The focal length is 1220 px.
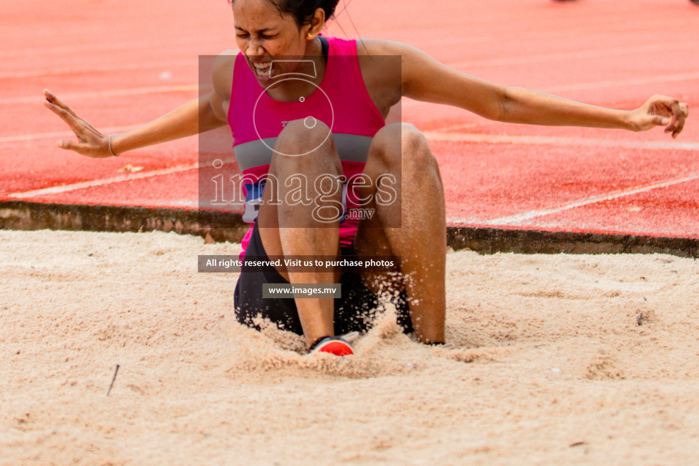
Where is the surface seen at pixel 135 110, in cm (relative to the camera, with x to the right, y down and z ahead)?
(-97, -56, 547)

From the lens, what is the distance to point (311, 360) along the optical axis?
7.99ft

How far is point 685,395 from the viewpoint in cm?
225

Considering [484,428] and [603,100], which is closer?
[484,428]

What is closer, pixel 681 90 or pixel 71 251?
pixel 71 251

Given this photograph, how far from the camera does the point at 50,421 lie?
7.18 ft

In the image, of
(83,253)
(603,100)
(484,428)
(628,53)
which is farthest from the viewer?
(628,53)

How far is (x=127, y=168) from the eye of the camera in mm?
4363

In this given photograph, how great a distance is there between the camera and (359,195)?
256cm

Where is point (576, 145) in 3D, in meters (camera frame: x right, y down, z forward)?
(0.87, -0.34, 4.73)

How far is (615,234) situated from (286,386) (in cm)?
132

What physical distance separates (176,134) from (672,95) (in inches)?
142

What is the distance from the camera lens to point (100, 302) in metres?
2.97

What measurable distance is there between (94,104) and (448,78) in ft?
11.1

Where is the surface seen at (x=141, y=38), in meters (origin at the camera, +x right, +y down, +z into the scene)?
(-1.44, -1.34, 8.33)

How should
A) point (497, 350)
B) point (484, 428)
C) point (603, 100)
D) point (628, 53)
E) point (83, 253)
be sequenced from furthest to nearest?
1. point (628, 53)
2. point (603, 100)
3. point (83, 253)
4. point (497, 350)
5. point (484, 428)

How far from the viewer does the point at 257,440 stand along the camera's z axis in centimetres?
208

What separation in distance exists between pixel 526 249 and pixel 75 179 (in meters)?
1.67

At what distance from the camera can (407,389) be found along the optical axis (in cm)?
228

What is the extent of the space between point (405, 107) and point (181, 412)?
3.56m

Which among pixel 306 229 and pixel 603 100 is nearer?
pixel 306 229

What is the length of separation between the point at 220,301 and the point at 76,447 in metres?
1.00

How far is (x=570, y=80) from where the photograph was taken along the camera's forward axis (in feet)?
20.5
